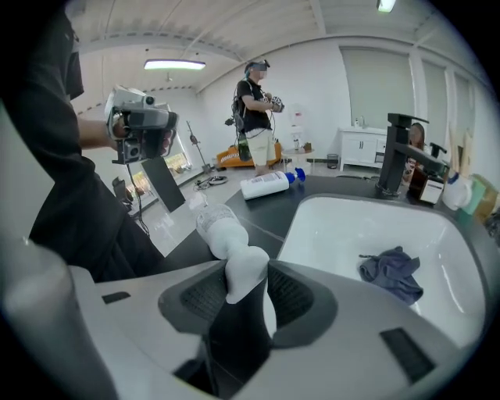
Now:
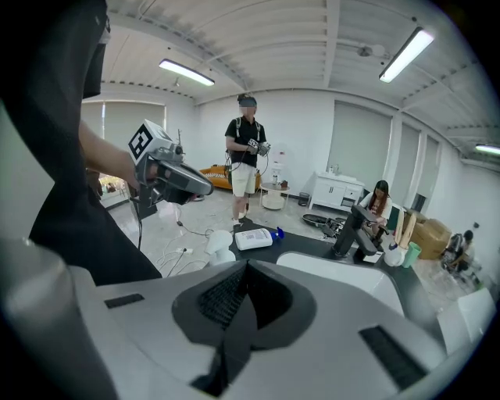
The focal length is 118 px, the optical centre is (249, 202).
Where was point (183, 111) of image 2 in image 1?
[187, 102]
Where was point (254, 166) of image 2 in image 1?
[270, 129]
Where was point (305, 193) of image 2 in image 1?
[332, 154]
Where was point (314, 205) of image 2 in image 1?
[345, 166]
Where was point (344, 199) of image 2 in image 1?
[377, 154]
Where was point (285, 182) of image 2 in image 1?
[308, 144]
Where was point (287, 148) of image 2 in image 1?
[302, 108]
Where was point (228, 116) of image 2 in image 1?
[231, 92]
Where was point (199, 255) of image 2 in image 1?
hidden
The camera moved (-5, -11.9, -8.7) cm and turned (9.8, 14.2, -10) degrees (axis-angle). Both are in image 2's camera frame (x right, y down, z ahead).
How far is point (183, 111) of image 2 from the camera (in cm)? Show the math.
In image 1: (187, 102)
Lens distortion: too large to triangulate
Depth: about 283.5 cm
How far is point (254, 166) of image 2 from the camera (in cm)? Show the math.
In image 1: (270, 129)
Lens distortion: too large to triangulate
Depth: about 138.5 cm
